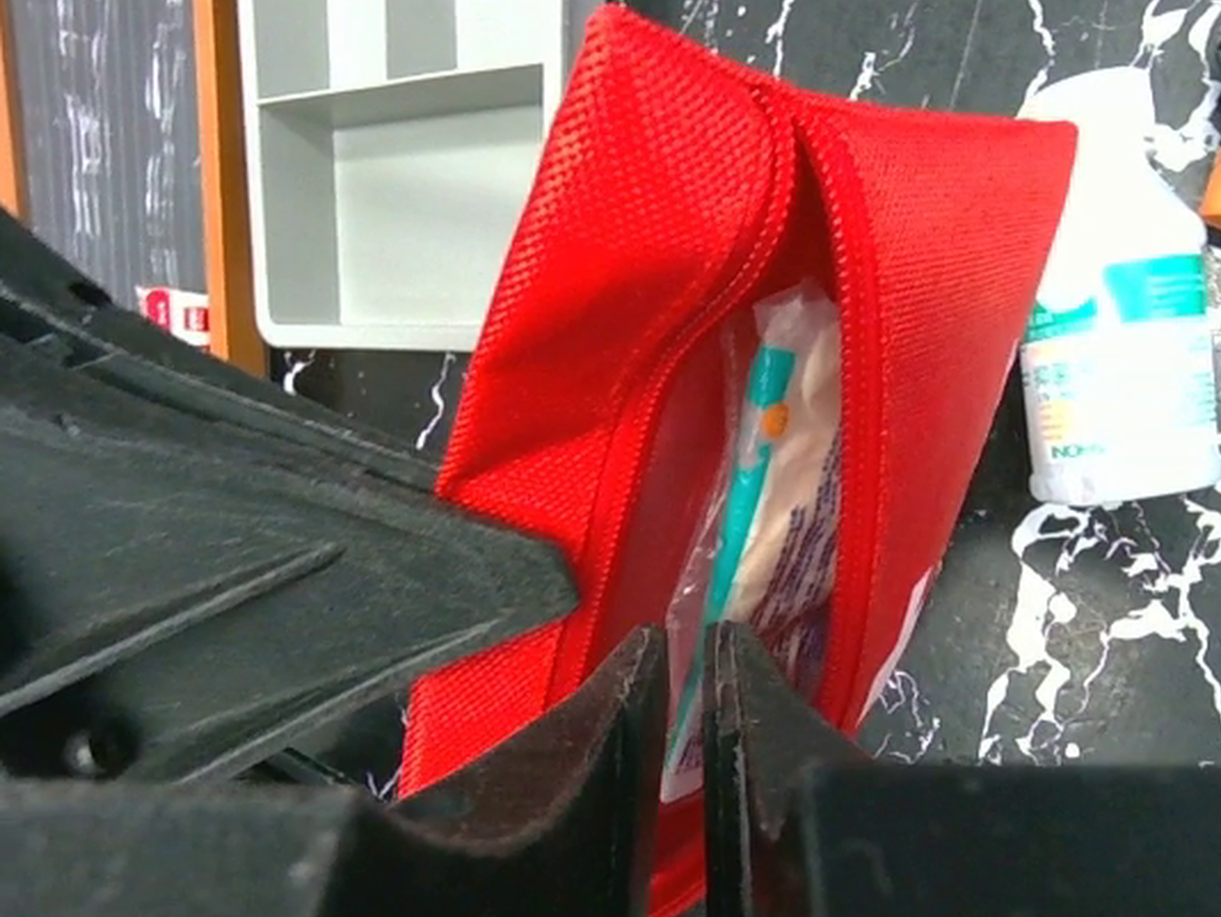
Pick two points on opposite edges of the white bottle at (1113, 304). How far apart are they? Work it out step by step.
Actual span ≈ 9.9 cm
Endpoints: (1097, 72), (1127, 499)
Apparent span = √((1127 - 1097)² + (499 - 72)²) = 428 px
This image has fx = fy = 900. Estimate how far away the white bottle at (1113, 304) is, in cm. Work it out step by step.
Depth = focal length · actual span / apparent span = 900 · 9.9 / 428 = 20.8 cm
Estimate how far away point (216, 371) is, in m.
0.13
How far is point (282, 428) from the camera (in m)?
0.13
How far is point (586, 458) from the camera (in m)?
0.13
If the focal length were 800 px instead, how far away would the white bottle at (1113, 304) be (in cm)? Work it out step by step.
Depth = focal length · actual span / apparent span = 800 · 9.9 / 428 = 18.5 cm
